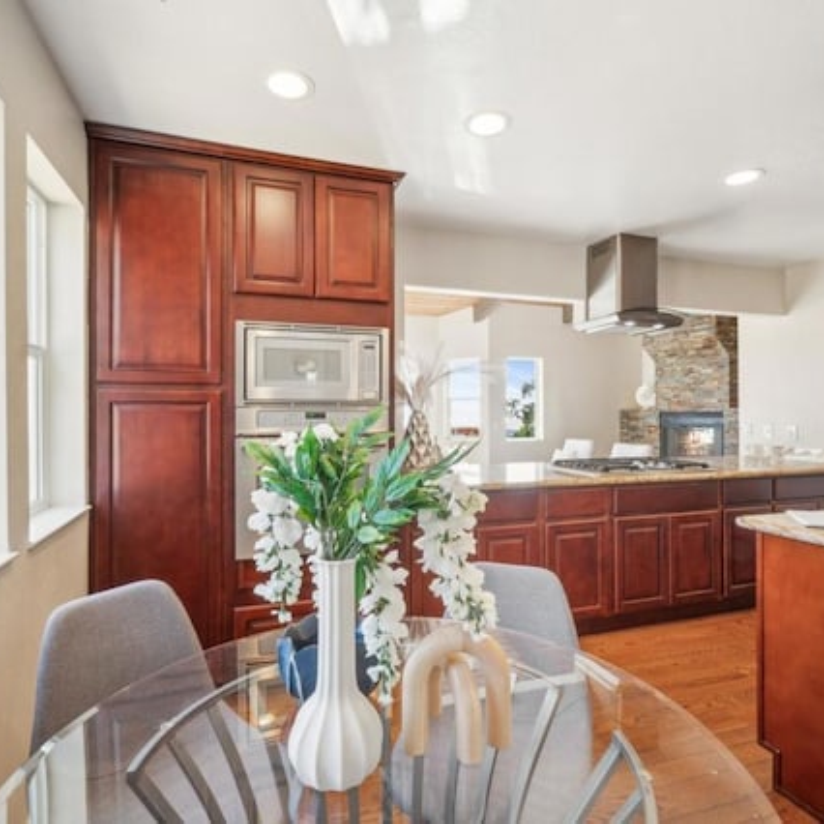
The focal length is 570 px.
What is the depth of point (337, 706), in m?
0.92
